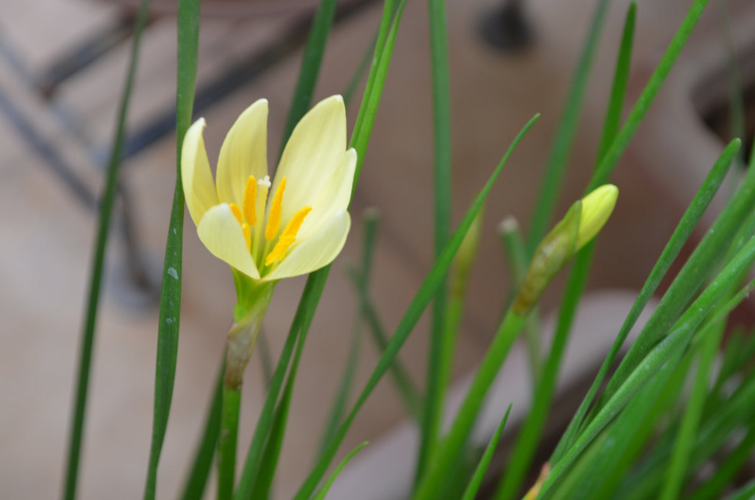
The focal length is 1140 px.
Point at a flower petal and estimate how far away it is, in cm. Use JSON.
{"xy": [311, 154], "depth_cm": 25.8}
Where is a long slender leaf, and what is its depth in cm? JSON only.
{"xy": [650, 289], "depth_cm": 24.6}
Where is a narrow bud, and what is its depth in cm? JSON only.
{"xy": [565, 243], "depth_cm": 27.0}
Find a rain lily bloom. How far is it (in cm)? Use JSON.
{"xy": [279, 204], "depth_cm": 26.3}
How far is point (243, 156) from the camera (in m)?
0.26
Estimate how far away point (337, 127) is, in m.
0.26
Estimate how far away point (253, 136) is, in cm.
25.6
